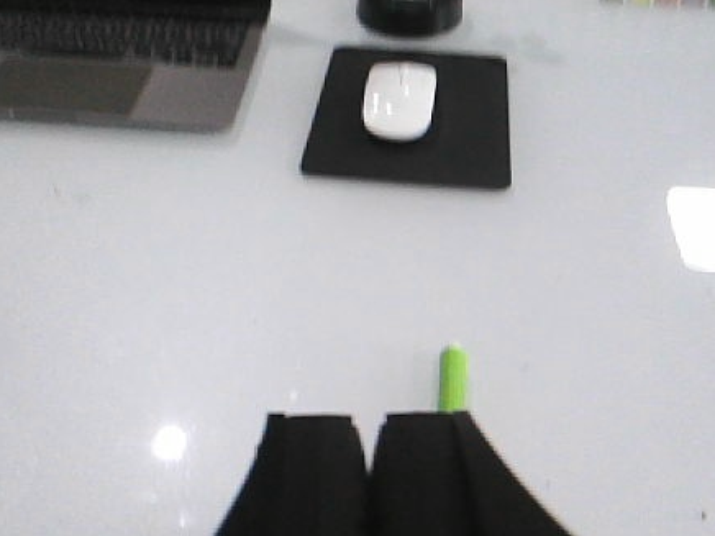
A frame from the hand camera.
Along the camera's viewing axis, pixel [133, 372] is 48.6 centimeters out.
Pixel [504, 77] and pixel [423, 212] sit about 20.8 centimeters from each other.
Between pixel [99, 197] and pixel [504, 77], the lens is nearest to pixel [99, 197].
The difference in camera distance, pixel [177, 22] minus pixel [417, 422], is 67.0 centimeters.
